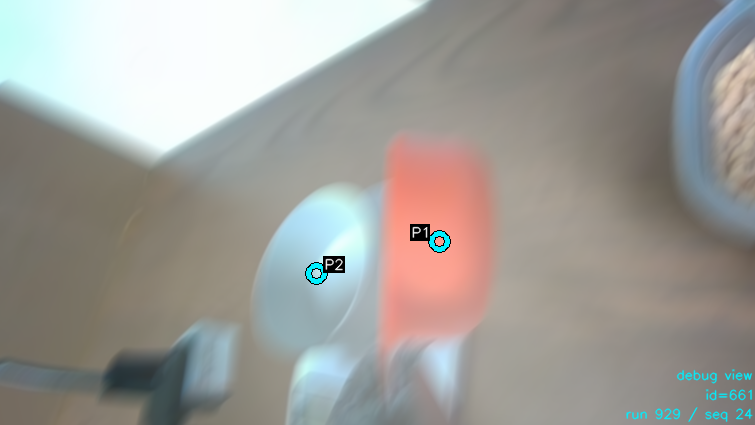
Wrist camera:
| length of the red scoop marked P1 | 47 mm |
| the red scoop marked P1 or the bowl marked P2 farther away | the bowl |
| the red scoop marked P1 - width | 24 mm |
